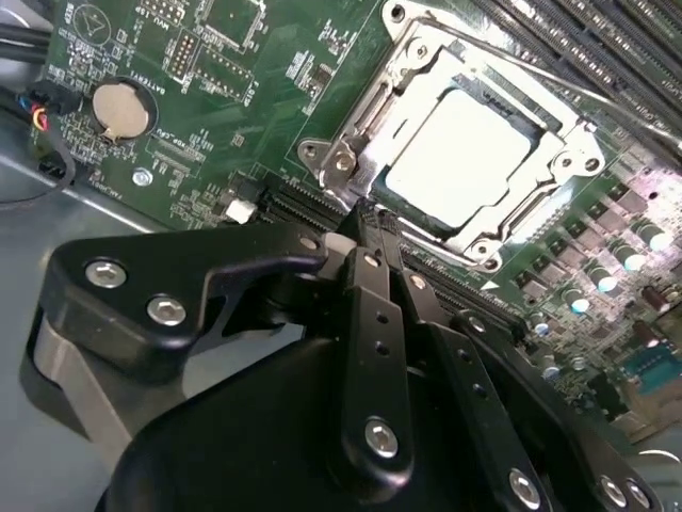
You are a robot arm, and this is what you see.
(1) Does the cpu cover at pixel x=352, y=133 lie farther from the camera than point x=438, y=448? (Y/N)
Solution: Y
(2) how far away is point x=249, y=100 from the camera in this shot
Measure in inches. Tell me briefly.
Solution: Along the camera's viewing axis, point x=249, y=100 is 6.1 in out.
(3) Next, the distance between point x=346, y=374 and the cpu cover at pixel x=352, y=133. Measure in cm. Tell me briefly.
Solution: From point x=346, y=374 to the cpu cover at pixel x=352, y=133 it is 10.4 cm.
